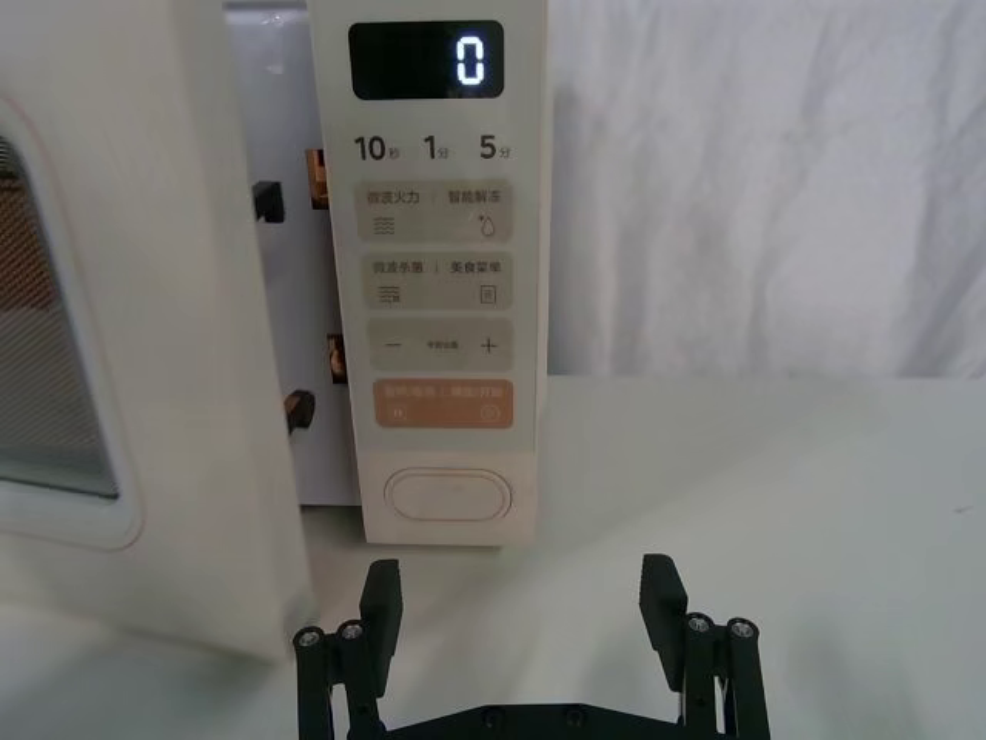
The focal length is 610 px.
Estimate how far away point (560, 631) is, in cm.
25.7
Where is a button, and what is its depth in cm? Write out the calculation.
Position in the image: (446, 498)
Edges: (384, 496), (512, 496)
Span in the image = 512 - 384 = 128 px
Real span ≈ 5.8 cm
Depth = focal length · real span / span in the image = 610 · 5.8 / 128 = 27.6 cm
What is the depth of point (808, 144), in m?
0.503
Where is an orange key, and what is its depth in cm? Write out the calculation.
Position in the image: (442, 404)
Edges: (375, 403), (513, 403)
Span in the image = 513 - 375 = 138 px
Real span ≈ 5.9 cm
Depth = focal length · real span / span in the image = 610 · 5.9 / 138 = 26.1 cm
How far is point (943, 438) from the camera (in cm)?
40.8
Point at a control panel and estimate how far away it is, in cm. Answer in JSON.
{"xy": [430, 232], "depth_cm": 22.9}
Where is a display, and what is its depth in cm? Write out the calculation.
Position in the image: (424, 62)
Edges: (350, 60), (503, 60)
Span in the image = 503 - 350 = 153 px
Real span ≈ 5.2 cm
Depth = focal length · real span / span in the image = 610 · 5.2 / 153 = 20.7 cm
